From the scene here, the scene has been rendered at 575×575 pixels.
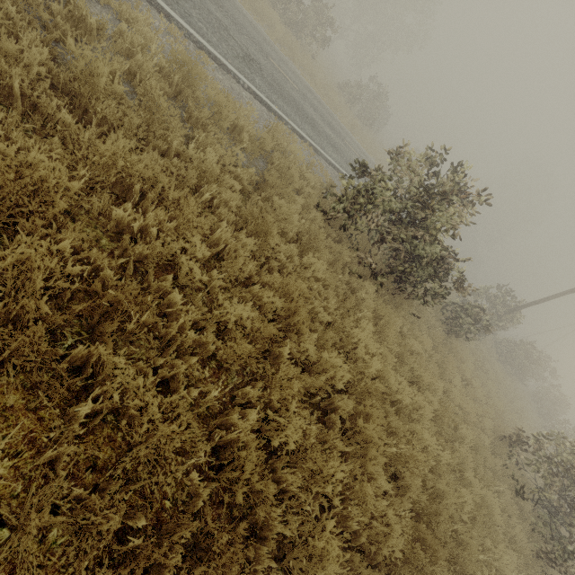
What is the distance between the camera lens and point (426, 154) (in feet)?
23.0

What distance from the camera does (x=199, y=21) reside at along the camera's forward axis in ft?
24.0

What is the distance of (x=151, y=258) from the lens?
11.1 feet

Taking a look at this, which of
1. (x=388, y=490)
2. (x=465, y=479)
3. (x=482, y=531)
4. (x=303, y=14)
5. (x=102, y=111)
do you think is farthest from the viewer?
(x=303, y=14)

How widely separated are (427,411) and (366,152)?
63.9ft

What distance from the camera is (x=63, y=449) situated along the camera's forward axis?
6.21 feet

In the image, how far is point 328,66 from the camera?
28.1 metres

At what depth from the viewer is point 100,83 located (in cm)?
340

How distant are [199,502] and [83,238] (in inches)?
104

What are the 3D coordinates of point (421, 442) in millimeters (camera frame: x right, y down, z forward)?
(2714, 3131, 5809)

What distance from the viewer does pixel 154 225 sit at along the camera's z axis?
338cm

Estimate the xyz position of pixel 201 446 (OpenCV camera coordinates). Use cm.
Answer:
(-84, 155, 280)

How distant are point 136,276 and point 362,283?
17.3 feet

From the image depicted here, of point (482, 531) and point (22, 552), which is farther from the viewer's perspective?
point (482, 531)

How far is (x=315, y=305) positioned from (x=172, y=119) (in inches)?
146

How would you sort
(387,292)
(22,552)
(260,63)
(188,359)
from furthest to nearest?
(260,63), (387,292), (188,359), (22,552)

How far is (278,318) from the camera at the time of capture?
178 inches

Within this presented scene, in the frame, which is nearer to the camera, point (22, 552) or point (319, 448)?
point (22, 552)

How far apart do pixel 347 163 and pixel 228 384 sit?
1257 centimetres

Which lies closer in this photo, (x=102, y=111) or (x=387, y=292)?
(x=102, y=111)

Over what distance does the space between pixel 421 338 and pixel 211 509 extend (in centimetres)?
792

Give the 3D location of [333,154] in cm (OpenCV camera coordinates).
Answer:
(196, -564, 1215)

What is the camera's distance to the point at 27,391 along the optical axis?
2.15 meters
